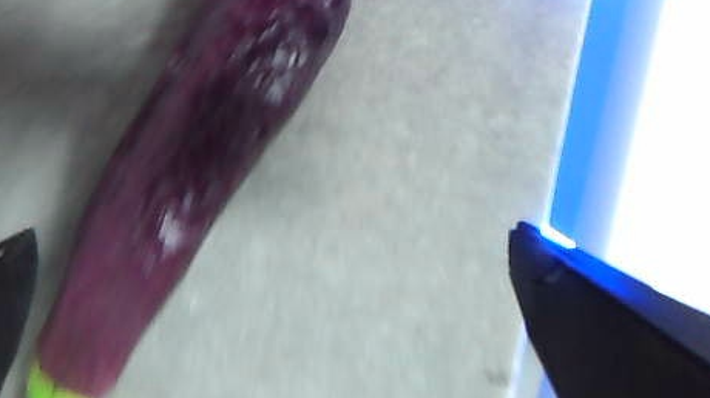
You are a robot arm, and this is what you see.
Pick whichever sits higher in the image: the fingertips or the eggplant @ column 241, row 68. the eggplant @ column 241, row 68
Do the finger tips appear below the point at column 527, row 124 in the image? yes
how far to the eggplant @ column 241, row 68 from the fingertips 7.3 cm
